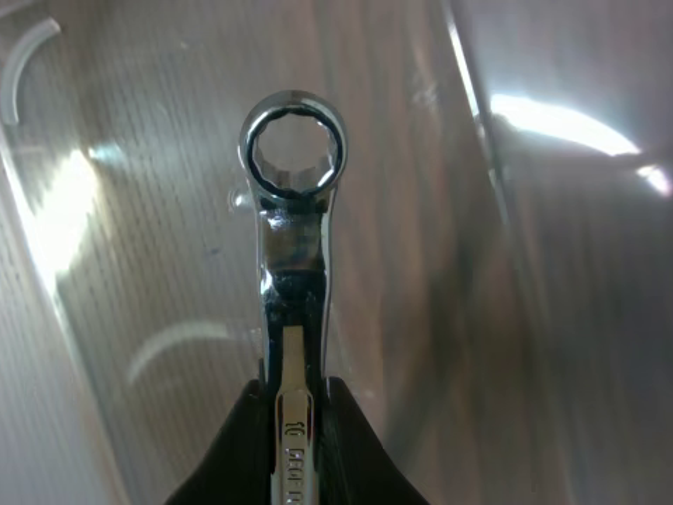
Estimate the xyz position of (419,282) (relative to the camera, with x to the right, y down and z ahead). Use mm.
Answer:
(28, 10, 159)

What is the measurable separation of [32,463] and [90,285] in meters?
0.08

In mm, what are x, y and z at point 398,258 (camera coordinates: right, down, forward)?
(21, 2, 158)

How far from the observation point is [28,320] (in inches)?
6.13

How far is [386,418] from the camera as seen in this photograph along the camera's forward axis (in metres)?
0.17

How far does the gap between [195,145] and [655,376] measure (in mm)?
177

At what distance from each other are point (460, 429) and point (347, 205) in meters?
0.09

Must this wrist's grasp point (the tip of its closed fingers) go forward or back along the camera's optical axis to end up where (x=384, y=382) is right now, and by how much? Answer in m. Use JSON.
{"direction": "forward", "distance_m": 0.069}

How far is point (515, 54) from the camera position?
15.3 cm

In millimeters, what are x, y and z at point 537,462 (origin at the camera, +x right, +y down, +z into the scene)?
(71, 74, 169)

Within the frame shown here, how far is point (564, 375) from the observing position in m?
0.17

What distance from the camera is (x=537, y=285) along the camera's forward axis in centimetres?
16.2

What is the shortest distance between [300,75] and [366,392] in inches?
4.37

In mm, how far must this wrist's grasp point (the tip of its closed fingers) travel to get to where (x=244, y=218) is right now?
78

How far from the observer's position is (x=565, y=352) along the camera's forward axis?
0.541 ft

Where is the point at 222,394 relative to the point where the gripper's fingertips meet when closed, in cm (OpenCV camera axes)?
(-3.1, 1.7, 6.6)

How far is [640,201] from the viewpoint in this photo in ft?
0.53

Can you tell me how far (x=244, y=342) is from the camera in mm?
159

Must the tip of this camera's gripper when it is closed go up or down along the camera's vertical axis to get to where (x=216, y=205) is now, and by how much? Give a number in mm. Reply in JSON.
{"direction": "up", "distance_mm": 50}

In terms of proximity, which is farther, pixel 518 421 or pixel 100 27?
pixel 518 421

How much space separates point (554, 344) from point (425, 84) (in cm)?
9.8

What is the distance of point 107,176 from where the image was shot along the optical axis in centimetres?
15.1

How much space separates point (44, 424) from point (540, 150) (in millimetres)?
203
